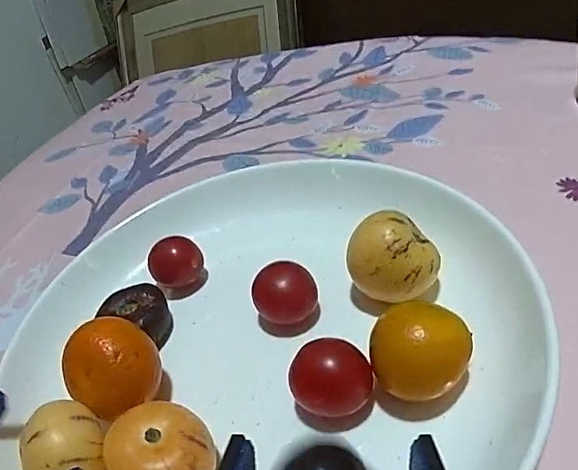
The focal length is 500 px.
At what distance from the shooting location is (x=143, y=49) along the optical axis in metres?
1.496

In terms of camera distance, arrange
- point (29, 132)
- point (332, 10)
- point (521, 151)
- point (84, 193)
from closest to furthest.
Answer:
point (521, 151) < point (84, 193) < point (332, 10) < point (29, 132)

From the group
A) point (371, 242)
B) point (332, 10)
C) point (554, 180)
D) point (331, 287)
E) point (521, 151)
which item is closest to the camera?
point (371, 242)

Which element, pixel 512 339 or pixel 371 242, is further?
pixel 371 242

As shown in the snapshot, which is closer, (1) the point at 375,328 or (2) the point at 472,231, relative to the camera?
(1) the point at 375,328

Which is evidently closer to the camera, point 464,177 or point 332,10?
point 464,177

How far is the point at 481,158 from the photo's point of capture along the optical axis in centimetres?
32.7

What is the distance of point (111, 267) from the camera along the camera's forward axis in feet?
0.927

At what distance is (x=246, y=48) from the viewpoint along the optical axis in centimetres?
134.7

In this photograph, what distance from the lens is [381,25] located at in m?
1.209

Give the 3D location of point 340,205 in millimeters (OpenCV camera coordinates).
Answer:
(29, -17, 281)

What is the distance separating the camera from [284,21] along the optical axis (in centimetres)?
126.6

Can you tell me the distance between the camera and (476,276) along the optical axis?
8.37 inches

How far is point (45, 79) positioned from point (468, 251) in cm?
154.0

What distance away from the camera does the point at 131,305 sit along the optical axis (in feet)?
0.796

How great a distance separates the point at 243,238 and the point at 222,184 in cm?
3.8

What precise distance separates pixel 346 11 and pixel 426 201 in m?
1.143

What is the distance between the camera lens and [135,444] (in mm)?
163

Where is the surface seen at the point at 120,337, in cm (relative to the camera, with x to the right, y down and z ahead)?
(-7.1, 4.0, 19.6)

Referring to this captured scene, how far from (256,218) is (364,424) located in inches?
5.88

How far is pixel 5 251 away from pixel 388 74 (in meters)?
0.400

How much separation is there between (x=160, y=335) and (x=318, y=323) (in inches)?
3.15

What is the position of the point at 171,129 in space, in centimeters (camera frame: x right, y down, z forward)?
(-12.0, -11.0, 49.4)
